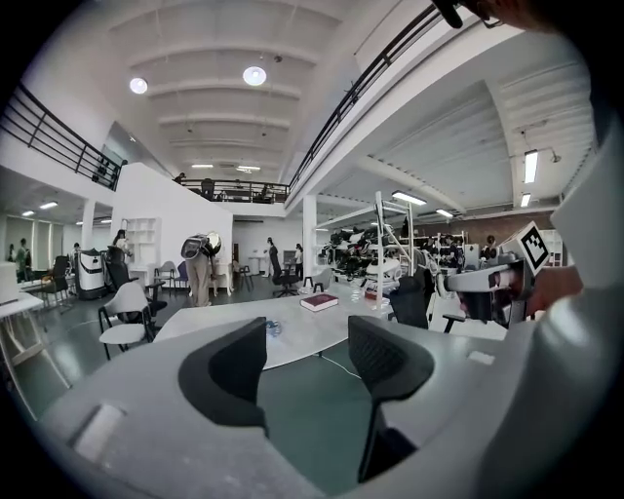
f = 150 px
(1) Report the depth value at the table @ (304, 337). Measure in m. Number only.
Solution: 0.604
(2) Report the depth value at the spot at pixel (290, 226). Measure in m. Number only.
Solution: 6.839
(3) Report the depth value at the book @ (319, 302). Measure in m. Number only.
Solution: 0.948
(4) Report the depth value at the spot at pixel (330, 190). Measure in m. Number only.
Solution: 3.855
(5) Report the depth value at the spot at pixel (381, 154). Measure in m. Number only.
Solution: 2.124
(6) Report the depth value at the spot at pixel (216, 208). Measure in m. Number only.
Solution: 3.589
